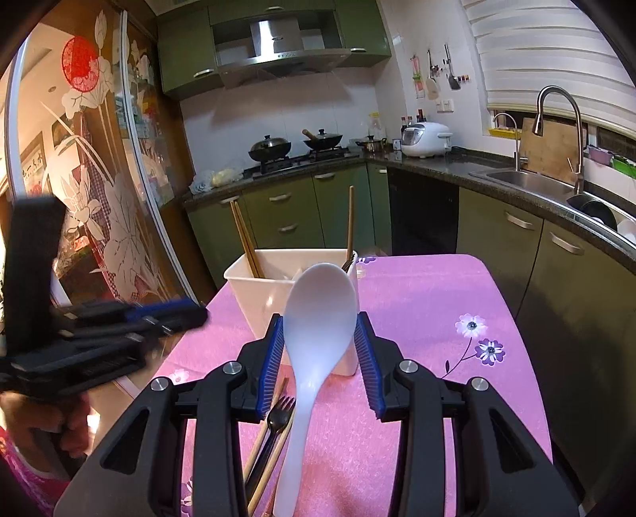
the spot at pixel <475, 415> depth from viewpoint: 4.9 cm
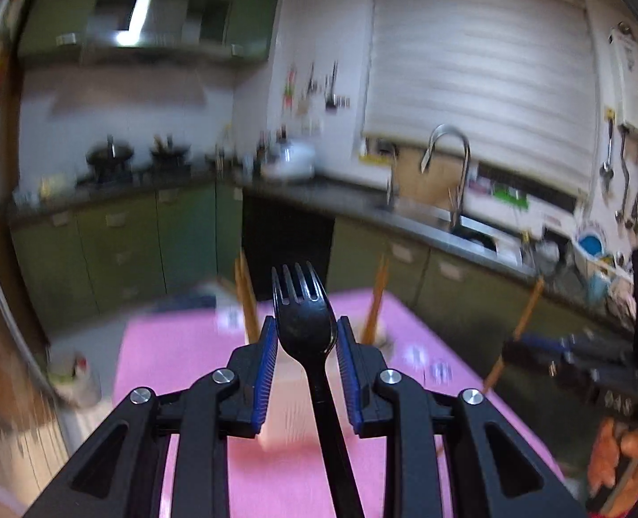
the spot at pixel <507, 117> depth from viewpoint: 102.9 cm
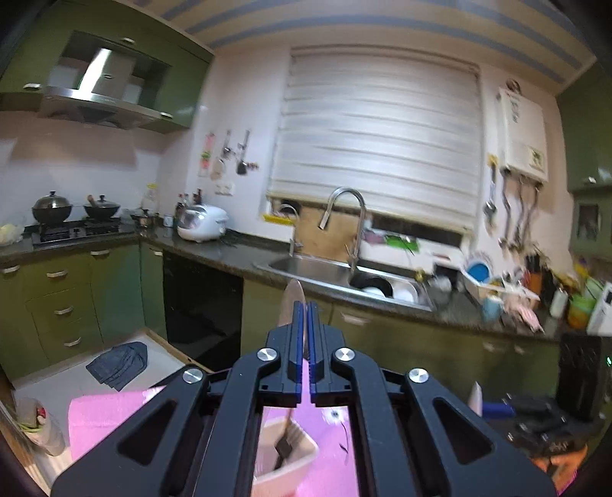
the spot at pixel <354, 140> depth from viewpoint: 138.2 cm
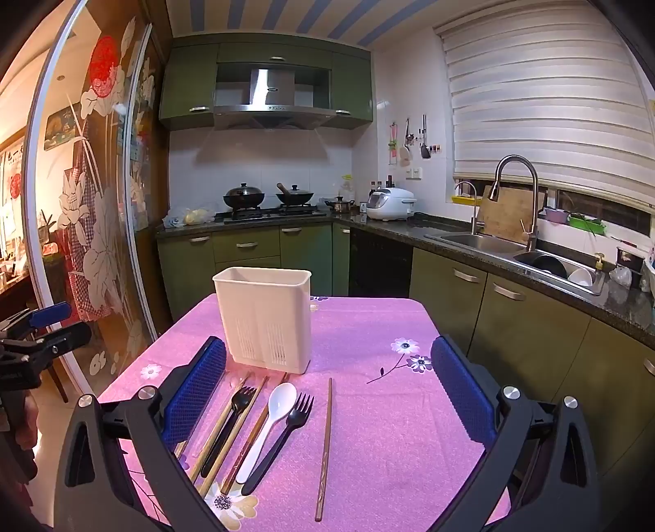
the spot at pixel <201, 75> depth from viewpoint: 131.1 cm
